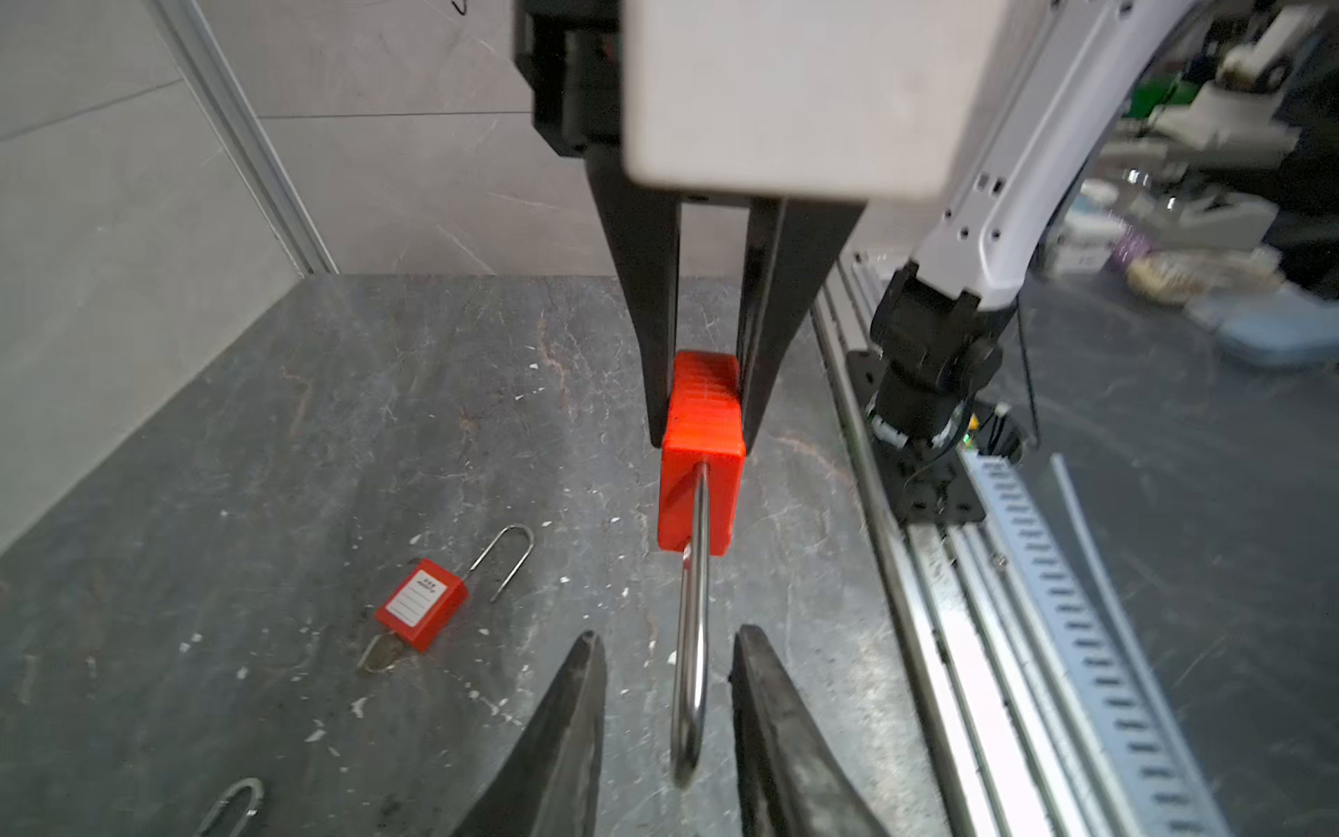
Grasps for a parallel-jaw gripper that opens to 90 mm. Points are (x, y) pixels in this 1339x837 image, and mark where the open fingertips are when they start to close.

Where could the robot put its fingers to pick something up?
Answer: [[392, 583], [456, 628]]

